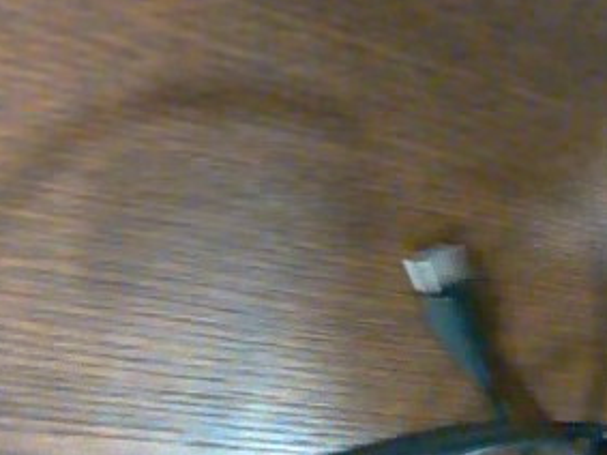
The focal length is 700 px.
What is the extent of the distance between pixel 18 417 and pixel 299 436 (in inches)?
2.18

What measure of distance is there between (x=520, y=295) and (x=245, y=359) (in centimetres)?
5.7

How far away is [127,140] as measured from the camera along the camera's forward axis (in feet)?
0.375

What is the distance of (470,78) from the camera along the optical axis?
0.125 metres

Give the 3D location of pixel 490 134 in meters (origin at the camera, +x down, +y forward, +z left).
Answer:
(-0.017, 0.130, -0.034)

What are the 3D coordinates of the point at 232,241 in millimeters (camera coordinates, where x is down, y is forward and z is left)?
(3, 125, 13)

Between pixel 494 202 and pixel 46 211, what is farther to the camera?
pixel 494 202

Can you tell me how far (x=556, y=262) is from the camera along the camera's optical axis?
144 millimetres

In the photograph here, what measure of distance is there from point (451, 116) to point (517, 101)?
0.51 inches

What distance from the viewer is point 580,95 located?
132 mm

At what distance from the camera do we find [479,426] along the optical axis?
154mm

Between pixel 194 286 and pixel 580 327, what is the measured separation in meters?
0.083

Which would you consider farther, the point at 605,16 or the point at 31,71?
the point at 605,16

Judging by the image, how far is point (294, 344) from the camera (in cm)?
13.6

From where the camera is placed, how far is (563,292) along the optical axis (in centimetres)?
14.7

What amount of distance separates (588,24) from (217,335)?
88 mm

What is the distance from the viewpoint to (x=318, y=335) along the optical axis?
0.136 metres

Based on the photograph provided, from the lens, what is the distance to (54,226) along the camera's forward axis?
11.6 centimetres

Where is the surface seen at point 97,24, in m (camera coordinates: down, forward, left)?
(-0.032, 0.107, 0.032)

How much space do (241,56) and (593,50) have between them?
65 millimetres

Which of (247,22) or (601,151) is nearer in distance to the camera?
(247,22)
